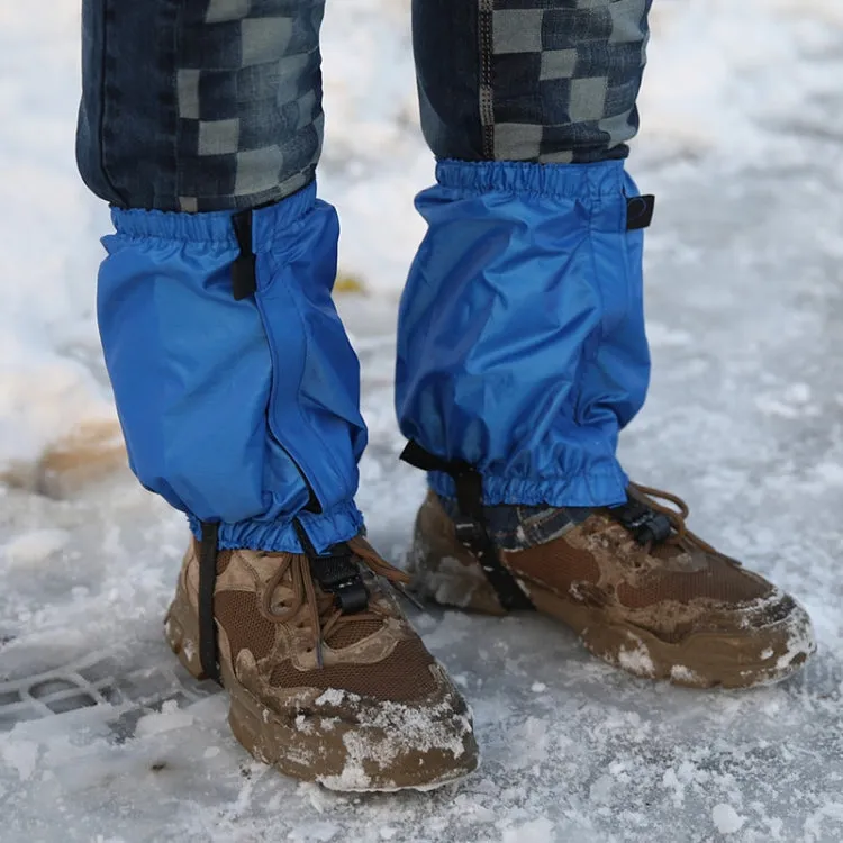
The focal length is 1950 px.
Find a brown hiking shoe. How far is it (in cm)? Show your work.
Position in the image: (632, 595)
Endpoints: (416, 537), (810, 638)
Span in pixels = √((810 − 416)² + (638 − 537)²) = 407 px
Real span ≈ 26.9 cm
Depth = focal length × real span ÷ span in pixels = 1950 × 26.9 ÷ 407 = 128.9 cm
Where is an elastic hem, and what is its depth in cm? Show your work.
Position in the image: (215, 221)
Endpoints: (116, 230), (311, 208)
Span in pixels = √((311 − 116)² + (230 − 208)²) = 196 px
Real span ≈ 11.6 cm
Depth = focal length × real span ÷ span in pixels = 1950 × 11.6 ÷ 196 = 115.4 cm
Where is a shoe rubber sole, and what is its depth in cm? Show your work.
Position in the image: (621, 636)
Endpoints: (408, 569), (796, 670)
Span in pixels = √((796 − 408)² + (670 − 569)²) = 401 px
Real span ≈ 26.1 cm
Depth = focal length × real span ÷ span in pixels = 1950 × 26.1 ÷ 401 = 126.9 cm
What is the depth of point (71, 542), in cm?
142.5
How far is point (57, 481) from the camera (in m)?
1.501
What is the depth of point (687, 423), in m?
1.624
